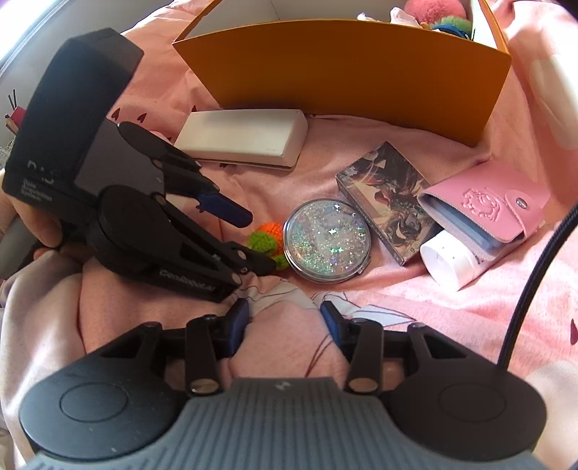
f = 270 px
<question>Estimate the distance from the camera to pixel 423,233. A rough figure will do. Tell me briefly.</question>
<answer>Roughly 18 cm from the viewpoint.</answer>
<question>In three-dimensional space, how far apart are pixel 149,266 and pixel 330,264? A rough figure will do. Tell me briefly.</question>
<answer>Estimated: 14 cm.</answer>
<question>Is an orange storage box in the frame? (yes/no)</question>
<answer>Yes</answer>
